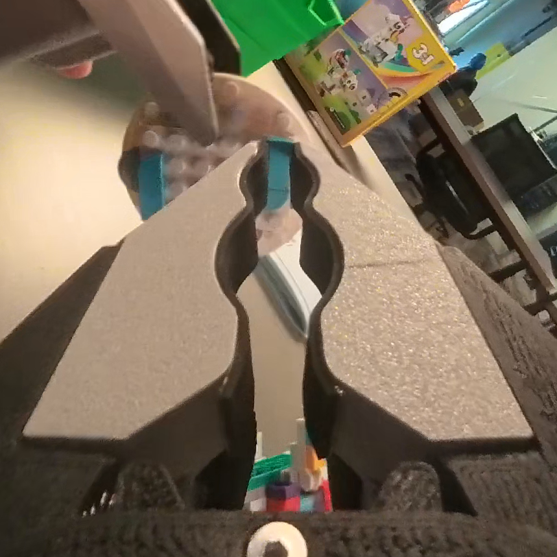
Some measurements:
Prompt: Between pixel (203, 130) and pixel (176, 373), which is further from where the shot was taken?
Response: pixel (203, 130)

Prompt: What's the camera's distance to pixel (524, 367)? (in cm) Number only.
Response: 7.6

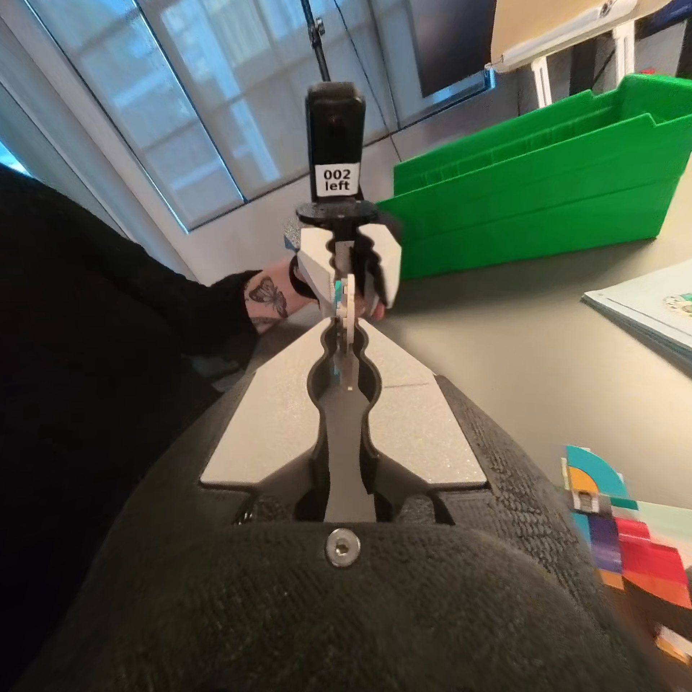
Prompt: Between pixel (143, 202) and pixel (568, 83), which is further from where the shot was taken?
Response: pixel (143, 202)

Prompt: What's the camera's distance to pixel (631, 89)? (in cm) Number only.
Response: 31.2

